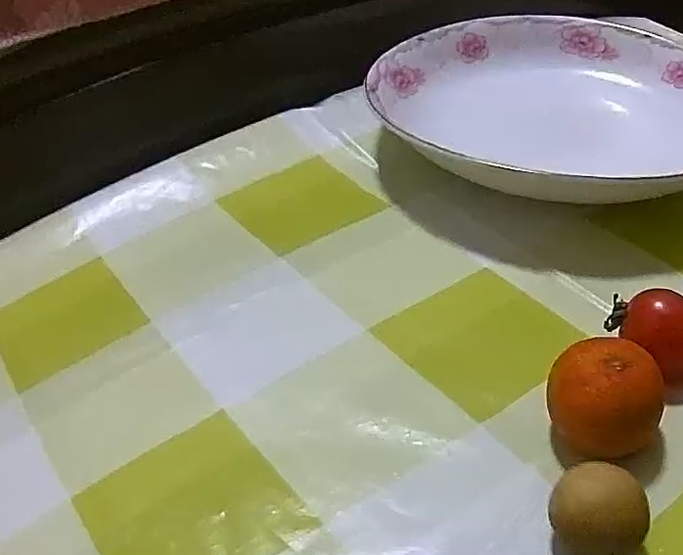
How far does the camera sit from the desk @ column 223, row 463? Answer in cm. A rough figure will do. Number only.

21

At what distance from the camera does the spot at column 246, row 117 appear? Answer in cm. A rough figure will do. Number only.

38

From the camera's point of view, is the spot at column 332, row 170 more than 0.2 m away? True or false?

True.

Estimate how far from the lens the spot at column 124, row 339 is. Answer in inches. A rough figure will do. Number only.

10

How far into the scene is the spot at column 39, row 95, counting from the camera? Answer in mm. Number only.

337

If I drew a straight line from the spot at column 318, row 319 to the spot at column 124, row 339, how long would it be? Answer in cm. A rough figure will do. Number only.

7

